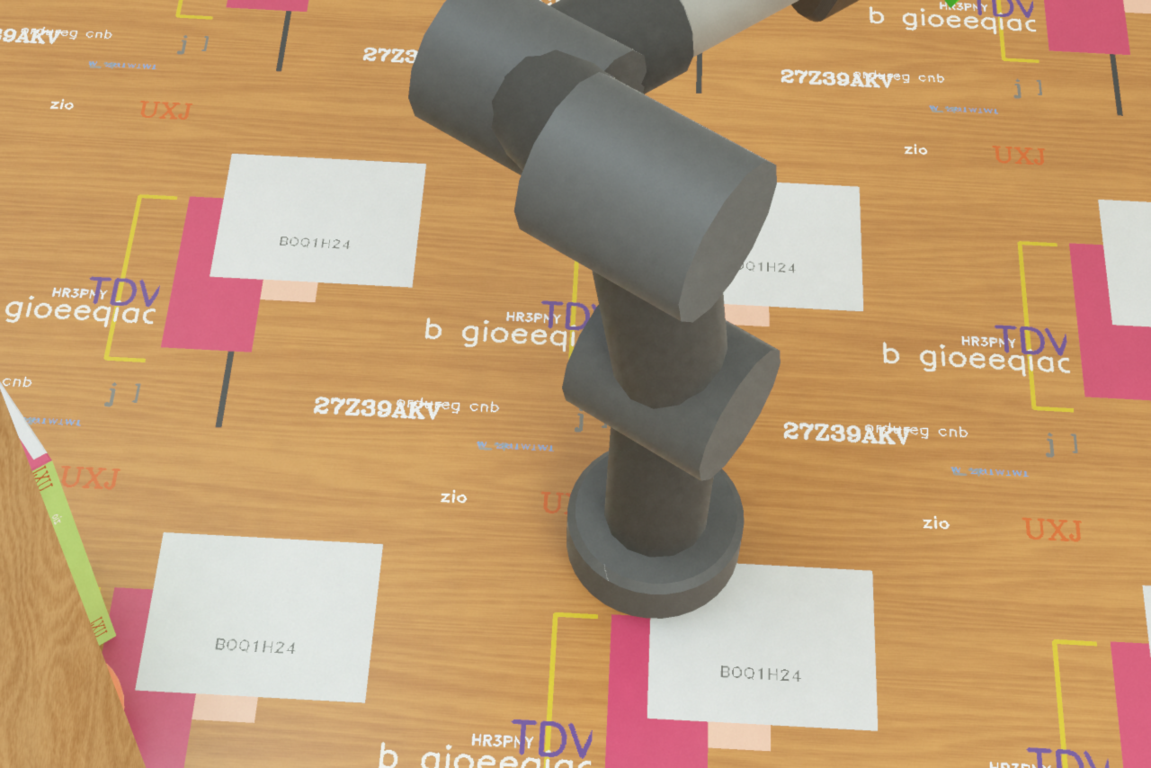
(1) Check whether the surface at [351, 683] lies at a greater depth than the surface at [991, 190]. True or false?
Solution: false
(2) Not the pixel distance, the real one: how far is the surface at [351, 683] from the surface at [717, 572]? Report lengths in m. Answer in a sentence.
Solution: In the real scene, the surface at [351, 683] and the surface at [717, 572] are separated by 0.194 metres, point to point.
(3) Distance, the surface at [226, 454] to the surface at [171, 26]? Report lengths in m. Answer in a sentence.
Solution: The estimated distance from the surface at [171, 26] to the surface at [226, 454] is 0.317 metres.
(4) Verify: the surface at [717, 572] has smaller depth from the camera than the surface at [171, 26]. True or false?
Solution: true
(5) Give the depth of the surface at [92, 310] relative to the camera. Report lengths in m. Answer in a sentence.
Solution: The surface at [92, 310] appears at a camera distance of 1.165 metres.
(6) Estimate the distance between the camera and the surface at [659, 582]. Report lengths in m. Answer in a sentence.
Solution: The depth of the surface at [659, 582] is 1.040 metres.
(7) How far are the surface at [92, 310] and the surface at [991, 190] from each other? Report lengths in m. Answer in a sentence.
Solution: The straight-line distance between the surface at [92, 310] and the surface at [991, 190] is 0.530 metres.
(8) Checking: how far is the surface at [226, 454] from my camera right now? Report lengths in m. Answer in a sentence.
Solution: The surface at [226, 454] is at a depth of 1.115 metres.
